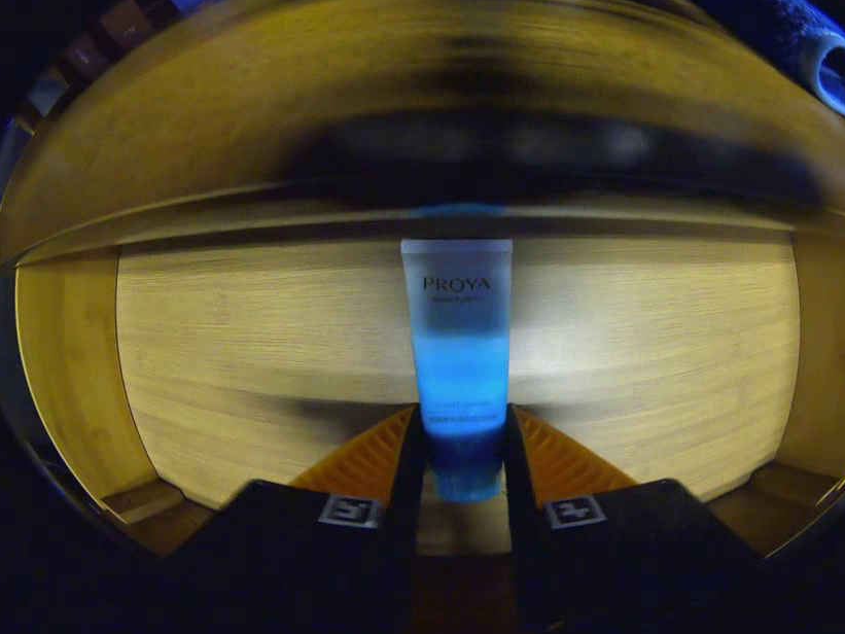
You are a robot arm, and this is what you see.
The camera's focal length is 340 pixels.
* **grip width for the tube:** 3.2 centimetres
